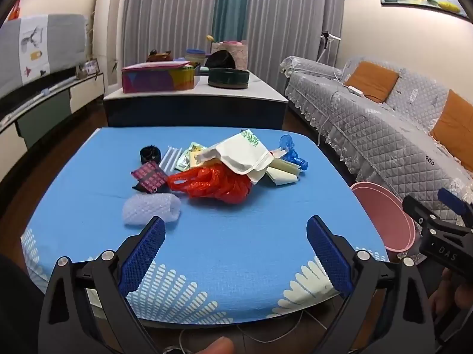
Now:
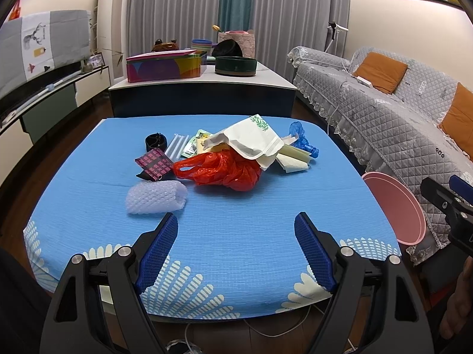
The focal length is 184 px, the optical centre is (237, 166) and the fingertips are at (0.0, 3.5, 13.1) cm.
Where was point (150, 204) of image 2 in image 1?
[146, 216]
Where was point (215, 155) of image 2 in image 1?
[207, 170]
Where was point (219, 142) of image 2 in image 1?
[211, 157]
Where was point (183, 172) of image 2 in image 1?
[177, 185]
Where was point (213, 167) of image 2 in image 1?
[205, 181]
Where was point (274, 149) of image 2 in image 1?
[264, 164]
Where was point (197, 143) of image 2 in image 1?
[190, 156]
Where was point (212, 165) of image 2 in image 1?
[205, 179]
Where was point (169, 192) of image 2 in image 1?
[163, 204]
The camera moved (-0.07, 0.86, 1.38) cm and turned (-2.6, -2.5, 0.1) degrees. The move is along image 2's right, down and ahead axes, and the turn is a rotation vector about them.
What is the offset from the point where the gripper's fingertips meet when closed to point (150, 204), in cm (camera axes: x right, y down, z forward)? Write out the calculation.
Match in image 1: (146, 216)
Lens distortion: too large to triangulate
Depth by eye ≈ 22.5 cm
Right of the camera ≈ -11.8 cm
Down from the camera ≈ 5.2 cm
Offset = (right, down, depth) − fingertips = (-11.8, 5.2, 22.5) − (0.0, 3.5, 13.1) = (-11.8, 1.7, 9.4) cm
Between the fingers? no
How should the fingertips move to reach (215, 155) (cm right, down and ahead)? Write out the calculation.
Match in image 1: (207, 170)
Lens distortion: small
Corrected for the turn = (207, 170) rotated by (2.6, 2.5, -0.1) degrees = (215, 162)
Parallax in y = 162 − 155 = 7 px, too small to triangulate
Depth by eye ≈ 26.8 cm
Right of the camera = (x − centre x) × depth ÷ focal length = (215 − 237) × 26.8 ÷ 184 = -3.2 cm
Down from the camera = (y − centre y) × depth ÷ focal length = (155 − 166) × 26.8 ÷ 184 = -1.6 cm
Offset = (right, down, depth) − fingertips = (-3.2, -1.6, 26.8) − (0.0, 3.5, 13.1) = (-3.2, -5.1, 13.7) cm
Between the fingers? no
